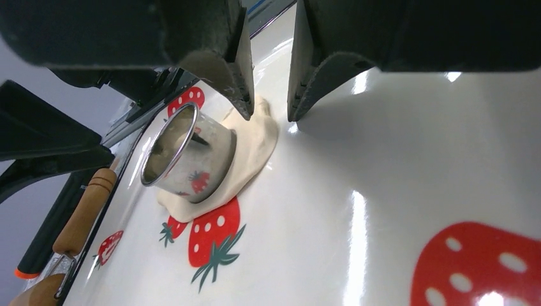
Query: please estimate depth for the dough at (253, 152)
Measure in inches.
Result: 6.1
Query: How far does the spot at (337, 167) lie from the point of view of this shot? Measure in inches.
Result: 4.5
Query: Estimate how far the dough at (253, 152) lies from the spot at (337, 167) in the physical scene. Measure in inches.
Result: 2.2
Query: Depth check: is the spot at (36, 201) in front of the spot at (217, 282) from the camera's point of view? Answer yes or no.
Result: no
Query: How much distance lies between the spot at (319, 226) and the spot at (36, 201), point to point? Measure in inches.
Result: 27.3
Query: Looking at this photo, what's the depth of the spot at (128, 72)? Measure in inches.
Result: 16.7
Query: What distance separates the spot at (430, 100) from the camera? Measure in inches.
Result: 3.9
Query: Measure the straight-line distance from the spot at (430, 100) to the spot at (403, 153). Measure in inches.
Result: 0.9
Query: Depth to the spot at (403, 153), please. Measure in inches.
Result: 3.8
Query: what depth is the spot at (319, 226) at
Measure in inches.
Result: 4.2
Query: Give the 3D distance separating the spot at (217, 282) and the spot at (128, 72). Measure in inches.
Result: 15.6
